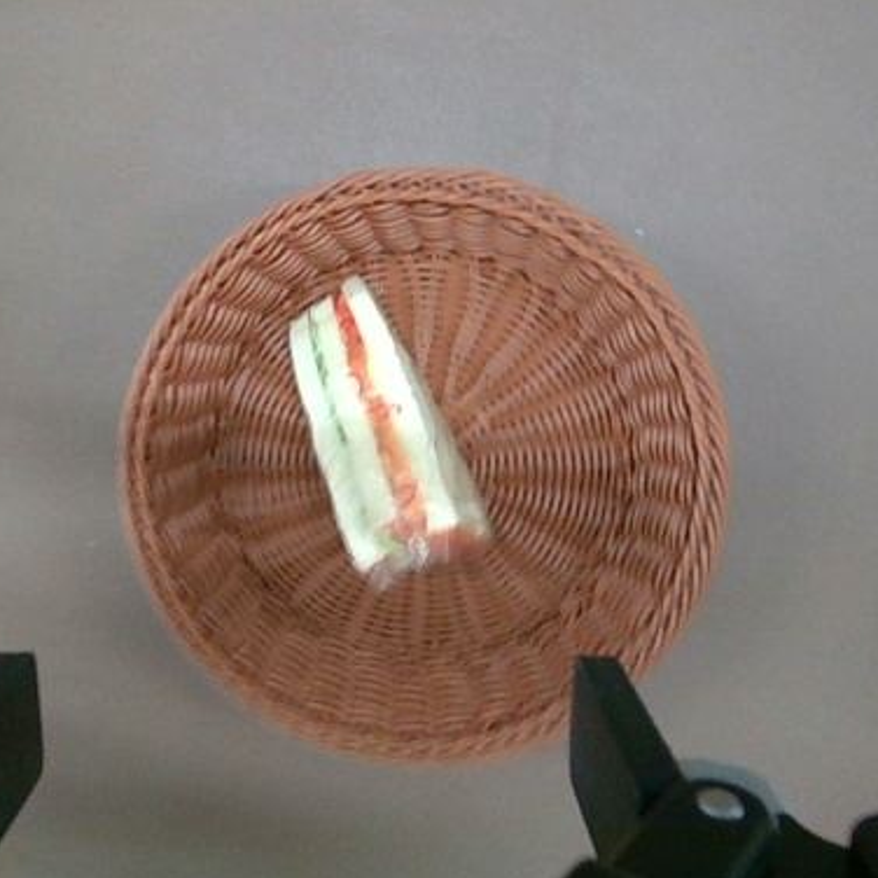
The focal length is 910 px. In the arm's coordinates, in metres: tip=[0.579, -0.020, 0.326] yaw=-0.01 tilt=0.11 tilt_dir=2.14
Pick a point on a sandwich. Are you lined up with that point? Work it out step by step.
Sandwich: pixel (379, 433)
Where the gripper would land: (380, 469)
Offset right in the image ≈ -0.001 m
Offset up in the image ≈ 0.013 m
Image right, in the arm's axes = (cos(yaw), sin(yaw)) = (cos(-0.01), sin(-0.01)) = (1.000, -0.010)
Image up, in the arm's axes = (-sin(yaw), cos(yaw)) = (0.010, 1.000)
Move = offset right · image right + offset up · image up = -0.001 · (1.000, -0.010) + 0.013 · (0.010, 1.000) = (-0.001, 0.013) m
New position = tip + move = (0.579, -0.020) + (-0.001, 0.013) = (0.578, -0.007) m
Length of the move = √((-0.001)² + 0.013²) = 0.013 m
Lined up (within 0.02 m)? 0.013 < 0.02, so yes
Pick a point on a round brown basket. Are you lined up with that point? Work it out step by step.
Round brown basket: pixel (596, 472)
Where the gripper would land: (380, 469)
Offset right in the image ≈ 0.107 m
Offset up in the image ≈ -0.020 m
Image right, in the arm's axes = (cos(yaw), sin(yaw)) = (cos(-0.01), sin(-0.01)) = (1.000, -0.010)
Image up, in the arm's axes = (-sin(yaw), cos(yaw)) = (0.010, 1.000)
Move = offset right · image right + offset up · image up = 0.107 · (1.000, -0.010) + (-0.020) · (0.010, 1.000) = (0.107, -0.021) m
New position = tip + move = (0.579, -0.020) + (0.107, -0.021) = (0.686, -0.041) m
Length of the move = √(0.107² + (-0.021)²) = 0.109 m
Lined up (within 0.02 m)? 0.109 ≥ 0.02, so no
